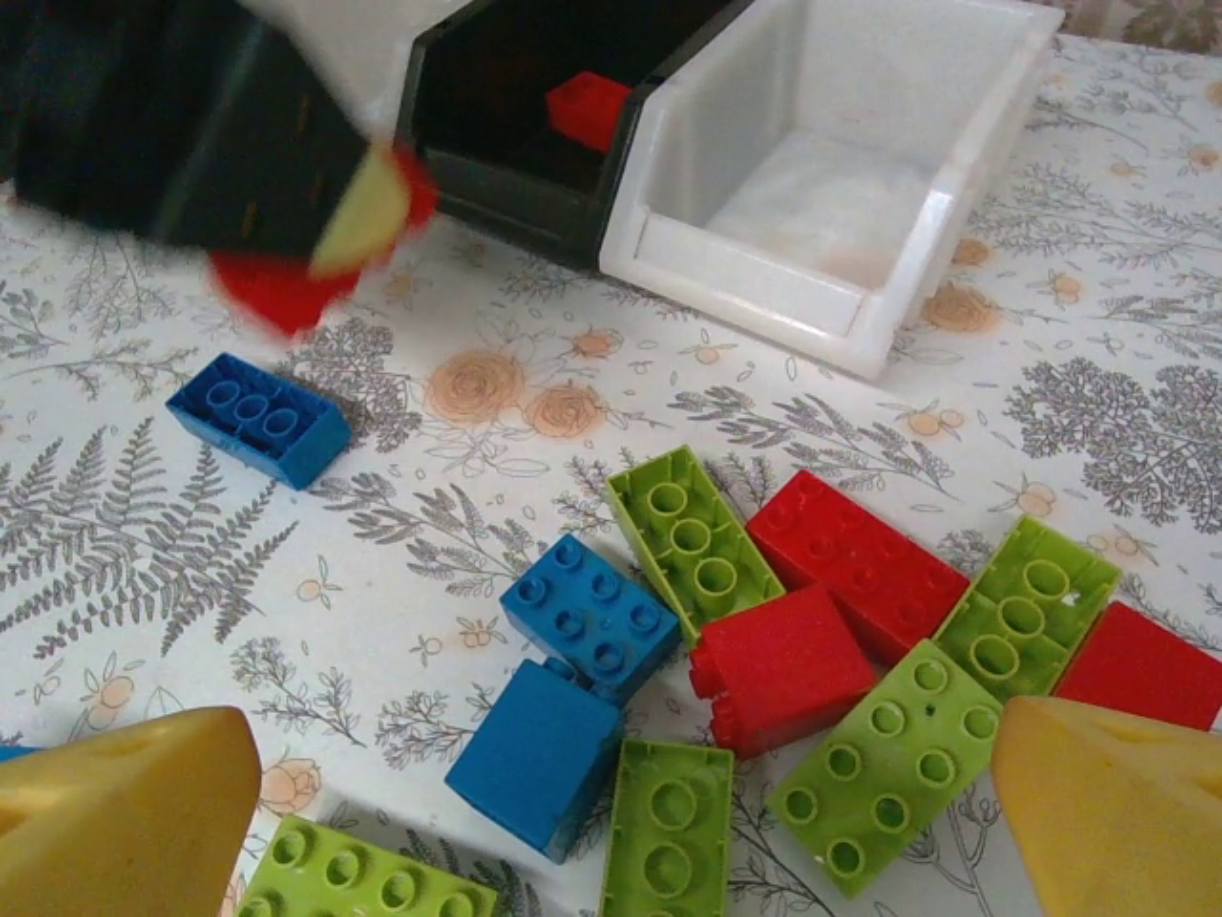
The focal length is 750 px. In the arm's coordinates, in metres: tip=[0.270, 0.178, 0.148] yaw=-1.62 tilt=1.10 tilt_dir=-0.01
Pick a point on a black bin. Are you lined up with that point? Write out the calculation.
Black bin: at (537, 191)
Where the gripper would land, going straight down: (659, 892)
Offset right in the image ≈ -0.039 m
Offset up in the image ≈ 0.255 m
Image right, in the arm's axes = (cos(yaw), sin(yaw)) = (cos(-1.62), sin(-1.62)) = (-0.049, -0.999)
Image up, in the arm's axes = (-sin(yaw), cos(yaw)) = (0.999, -0.049)
Move = offset right × image right + offset up × image up = -0.039 × (-0.049, -0.999) + 0.255 × (0.999, -0.049) = (0.257, 0.026) m
Goal = tip + move = (0.270, 0.178) + (0.257, 0.026) = (0.527, 0.204) m
Distance to move = √(0.257² + 0.026²) = 0.258 m
Lined up (within 0.02 m)? 0.258 ≥ 0.02, so no
